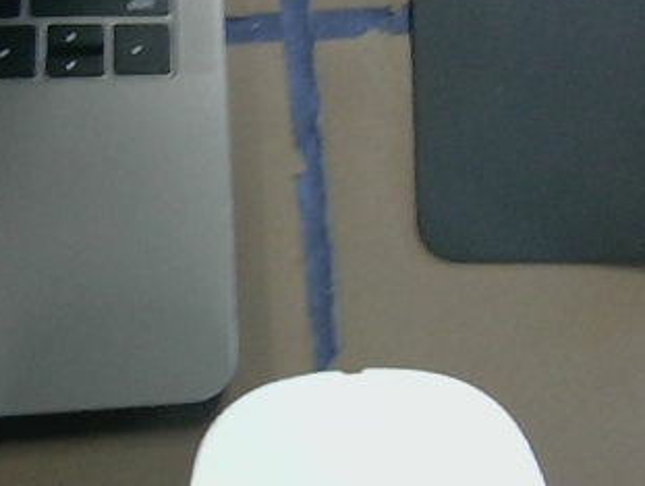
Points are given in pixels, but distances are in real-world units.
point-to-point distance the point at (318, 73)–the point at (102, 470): 13.2 centimetres
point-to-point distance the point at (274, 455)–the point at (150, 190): 13.6 centimetres
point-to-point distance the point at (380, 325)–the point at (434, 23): 9.8 centimetres
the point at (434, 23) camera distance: 30.3 centimetres
